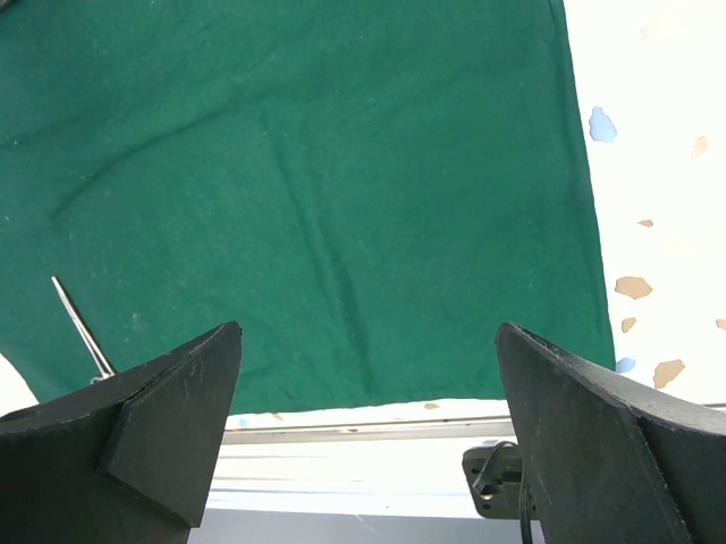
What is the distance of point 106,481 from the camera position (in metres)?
0.074

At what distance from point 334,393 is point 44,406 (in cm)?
30.0

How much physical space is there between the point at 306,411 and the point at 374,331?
4.51 inches

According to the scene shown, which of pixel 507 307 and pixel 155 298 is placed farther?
pixel 155 298

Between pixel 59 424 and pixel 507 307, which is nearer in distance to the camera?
pixel 59 424

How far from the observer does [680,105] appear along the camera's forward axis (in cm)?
22.3

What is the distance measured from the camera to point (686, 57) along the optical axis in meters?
0.214

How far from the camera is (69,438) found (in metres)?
0.065

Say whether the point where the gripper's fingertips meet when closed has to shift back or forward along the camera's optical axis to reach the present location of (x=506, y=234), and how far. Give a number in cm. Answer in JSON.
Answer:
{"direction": "forward", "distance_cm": 12.5}

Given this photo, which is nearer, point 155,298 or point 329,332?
point 329,332

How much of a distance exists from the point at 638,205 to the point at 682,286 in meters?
0.057

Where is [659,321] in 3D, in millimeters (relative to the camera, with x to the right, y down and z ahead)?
(176, 26, 271)

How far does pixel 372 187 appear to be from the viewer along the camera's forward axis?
287 millimetres

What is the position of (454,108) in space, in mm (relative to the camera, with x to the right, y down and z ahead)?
(47, -97, 252)

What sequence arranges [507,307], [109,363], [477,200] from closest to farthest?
[477,200], [507,307], [109,363]

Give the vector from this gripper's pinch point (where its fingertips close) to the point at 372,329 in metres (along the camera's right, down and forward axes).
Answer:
(0.002, 0.019, 0.183)

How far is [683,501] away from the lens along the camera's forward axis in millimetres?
62

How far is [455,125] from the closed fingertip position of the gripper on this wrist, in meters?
0.159

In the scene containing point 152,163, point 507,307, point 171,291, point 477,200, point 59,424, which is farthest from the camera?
point 171,291

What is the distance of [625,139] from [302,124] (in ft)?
0.613

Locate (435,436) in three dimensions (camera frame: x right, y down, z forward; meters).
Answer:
(0.051, 0.129, 0.363)

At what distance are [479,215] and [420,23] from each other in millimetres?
113

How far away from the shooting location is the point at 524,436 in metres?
0.123

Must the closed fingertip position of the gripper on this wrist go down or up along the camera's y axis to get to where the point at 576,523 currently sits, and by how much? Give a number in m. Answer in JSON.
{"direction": "down", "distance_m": 0.033}

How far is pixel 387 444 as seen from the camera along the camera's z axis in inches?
15.01

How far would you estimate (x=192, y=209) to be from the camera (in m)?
0.333

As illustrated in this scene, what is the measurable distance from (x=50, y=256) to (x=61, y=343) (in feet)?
0.336
